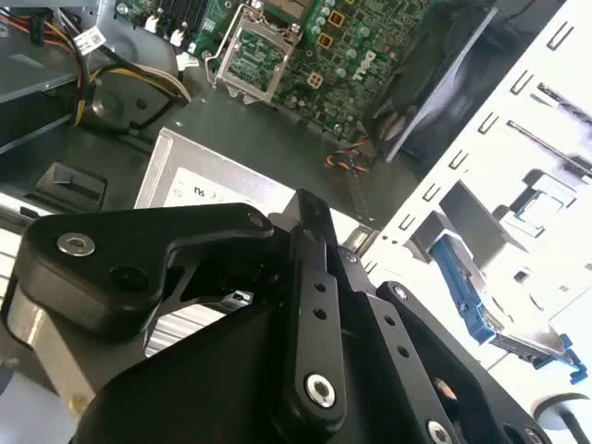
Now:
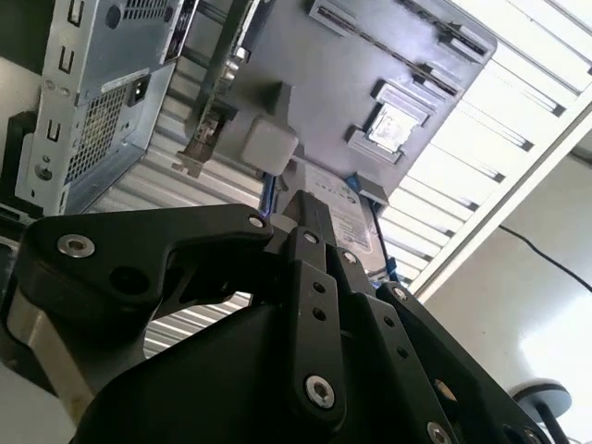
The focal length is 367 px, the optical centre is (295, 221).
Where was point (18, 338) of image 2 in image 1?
on the gripper
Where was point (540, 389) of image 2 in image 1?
[566, 399]
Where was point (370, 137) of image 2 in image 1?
[520, 216]
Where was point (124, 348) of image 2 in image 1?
on the gripper
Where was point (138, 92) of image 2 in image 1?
hidden
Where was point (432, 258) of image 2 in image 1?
[544, 309]
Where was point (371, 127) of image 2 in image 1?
[522, 208]
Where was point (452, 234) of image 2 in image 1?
[567, 290]
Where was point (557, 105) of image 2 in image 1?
out of view
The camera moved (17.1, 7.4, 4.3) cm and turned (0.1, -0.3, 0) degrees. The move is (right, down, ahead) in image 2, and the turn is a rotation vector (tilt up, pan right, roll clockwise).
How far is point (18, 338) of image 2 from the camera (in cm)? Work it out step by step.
Match in image 1: it moves with the camera, so can't triangulate
Depth by eye ≈ 7.2 cm
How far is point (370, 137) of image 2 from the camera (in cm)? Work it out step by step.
Match in image 1: (520, 216)
Lens distortion: small
Without the rotation = (520, 216) rotated by (-0.1, 0.3, 0) degrees = (523, 217)
Parallax in x = 523 − 370 = 153 px
Pixels from centre = 523 − 295 = 228 px
Depth = (focal length × move right − pixels from centre × move ahead) ÷ parallax = (367 × 17.1 − 228 × 4.3) ÷ 153 = (6275.7 − 980.4) ÷ 153 = 5295.3 ÷ 153 = 34.6 cm
